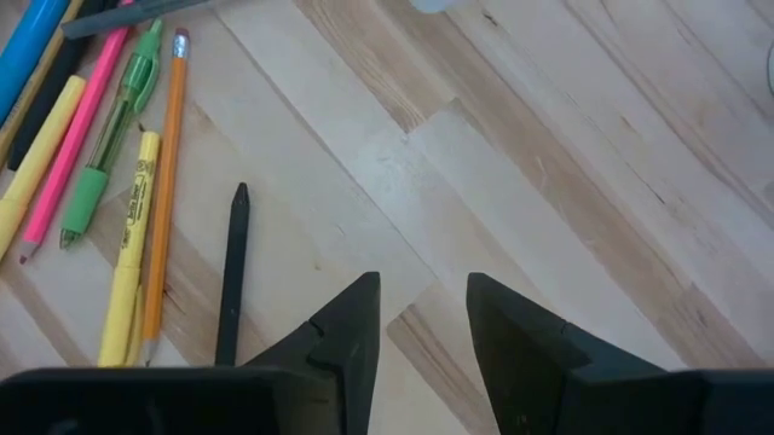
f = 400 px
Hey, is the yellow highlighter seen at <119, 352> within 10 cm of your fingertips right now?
No.
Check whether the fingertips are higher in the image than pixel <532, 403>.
Yes.
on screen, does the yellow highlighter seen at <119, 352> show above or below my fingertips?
Below.
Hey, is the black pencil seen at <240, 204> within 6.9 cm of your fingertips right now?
No.
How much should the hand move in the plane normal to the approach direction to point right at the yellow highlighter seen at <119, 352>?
14.5 cm left, then 7.5 cm down.
